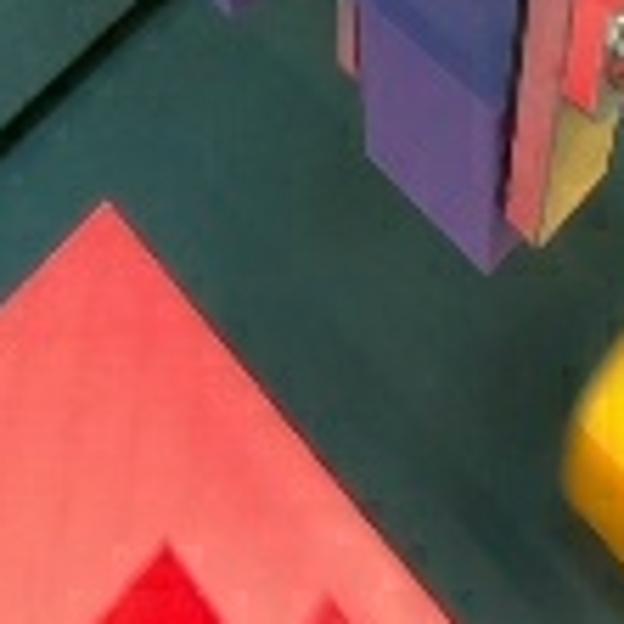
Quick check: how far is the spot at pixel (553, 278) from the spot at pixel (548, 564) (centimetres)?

6.5

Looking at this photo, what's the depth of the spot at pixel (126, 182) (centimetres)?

29.5

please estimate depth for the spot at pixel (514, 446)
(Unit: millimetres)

234

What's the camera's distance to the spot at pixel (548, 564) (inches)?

8.7

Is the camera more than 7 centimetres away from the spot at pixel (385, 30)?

Yes

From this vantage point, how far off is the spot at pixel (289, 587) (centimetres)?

17.5

